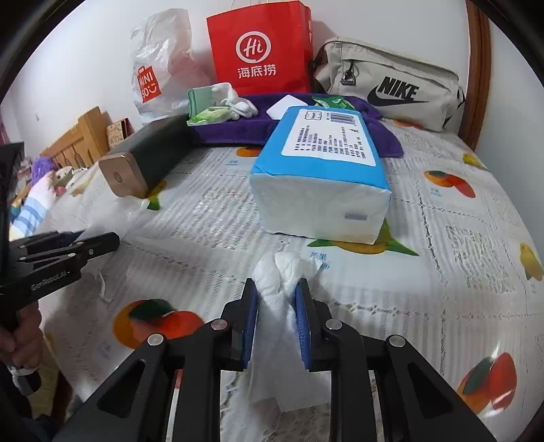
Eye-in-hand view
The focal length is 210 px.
farther from camera (the surface at (155, 204) vs the surface at (316, 342)) - The surface at (155, 204).
the surface at (359, 193) camera distance - 12 cm.
depth to the surface at (160, 99) - 40 cm.
depth order the surface at (172, 72) vs the surface at (263, 281) - farther - The surface at (172, 72).
